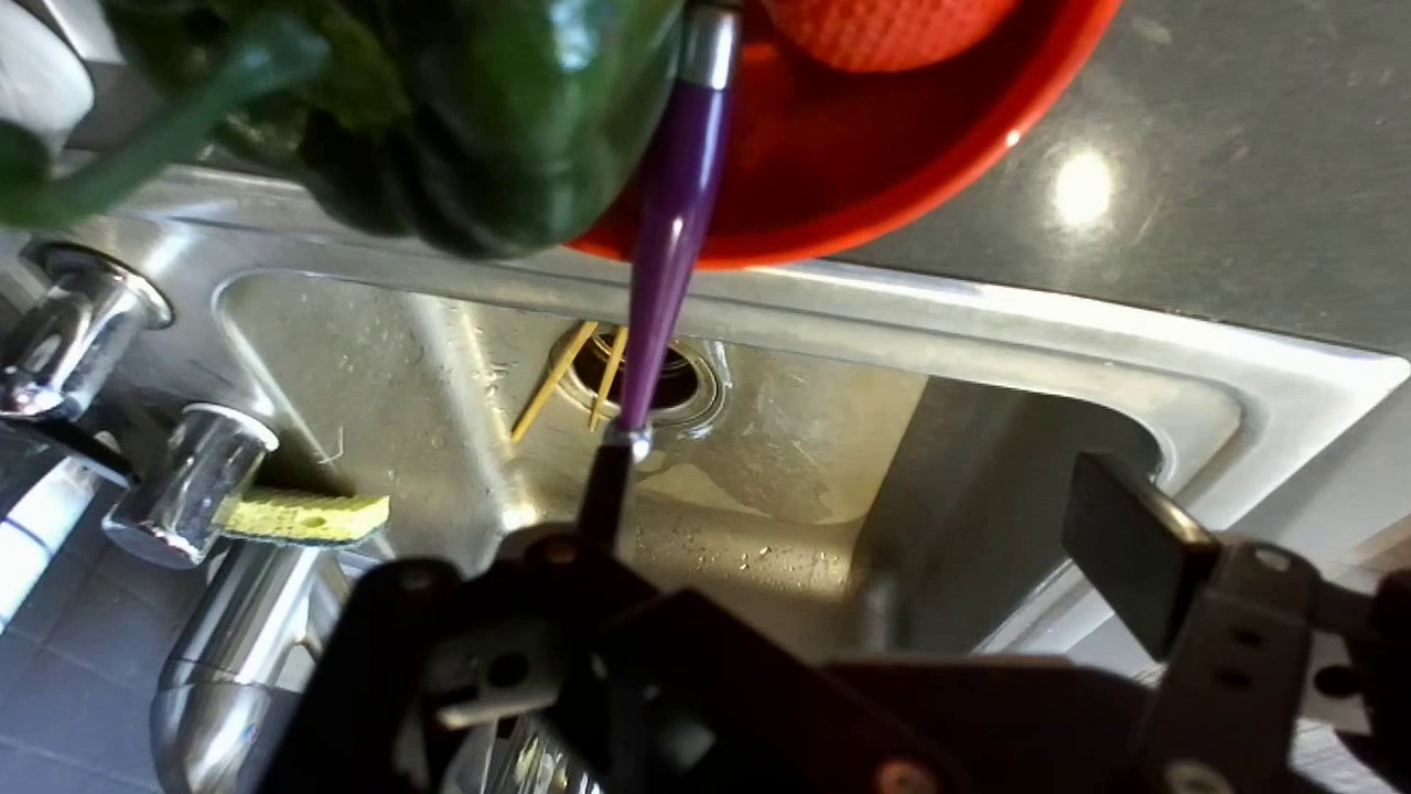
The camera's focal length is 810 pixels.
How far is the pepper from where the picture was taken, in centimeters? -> 10 cm
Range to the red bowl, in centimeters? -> 15 cm
